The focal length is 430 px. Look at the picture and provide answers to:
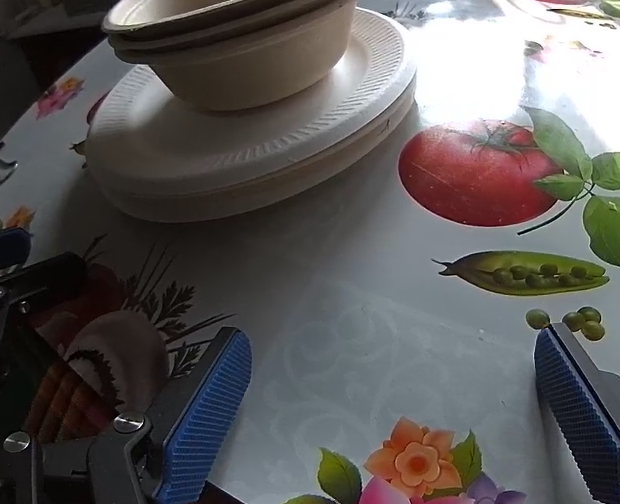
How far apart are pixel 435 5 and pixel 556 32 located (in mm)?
97

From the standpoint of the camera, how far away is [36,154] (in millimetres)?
265

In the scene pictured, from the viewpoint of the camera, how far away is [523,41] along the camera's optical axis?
0.736 feet

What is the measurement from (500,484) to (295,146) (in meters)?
0.126

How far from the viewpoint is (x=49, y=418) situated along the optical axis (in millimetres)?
134

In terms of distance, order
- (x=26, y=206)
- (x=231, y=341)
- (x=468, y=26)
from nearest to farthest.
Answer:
(x=231, y=341) → (x=26, y=206) → (x=468, y=26)

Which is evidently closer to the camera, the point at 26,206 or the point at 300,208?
the point at 300,208

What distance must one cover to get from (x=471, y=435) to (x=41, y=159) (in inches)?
11.81

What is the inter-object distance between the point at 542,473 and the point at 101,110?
0.834 ft

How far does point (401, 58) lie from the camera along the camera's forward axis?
0.178 metres

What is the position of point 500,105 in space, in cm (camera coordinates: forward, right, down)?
(18.6, 9.1, -7.1)

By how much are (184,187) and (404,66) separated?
10.6cm

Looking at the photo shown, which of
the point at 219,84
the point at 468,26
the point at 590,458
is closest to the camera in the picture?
the point at 590,458

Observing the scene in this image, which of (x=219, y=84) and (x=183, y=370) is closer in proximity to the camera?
(x=183, y=370)

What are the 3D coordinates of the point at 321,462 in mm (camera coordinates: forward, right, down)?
(108, 1, 57)

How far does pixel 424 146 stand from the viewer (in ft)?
0.582

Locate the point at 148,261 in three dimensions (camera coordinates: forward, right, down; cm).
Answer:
(17.1, -6.7, 0.5)

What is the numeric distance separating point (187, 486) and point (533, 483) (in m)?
0.083

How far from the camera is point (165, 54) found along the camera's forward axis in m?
0.144

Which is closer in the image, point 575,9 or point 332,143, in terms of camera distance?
point 332,143

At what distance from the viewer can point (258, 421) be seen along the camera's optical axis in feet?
0.391

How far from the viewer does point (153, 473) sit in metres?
0.071

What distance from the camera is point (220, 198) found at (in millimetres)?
154
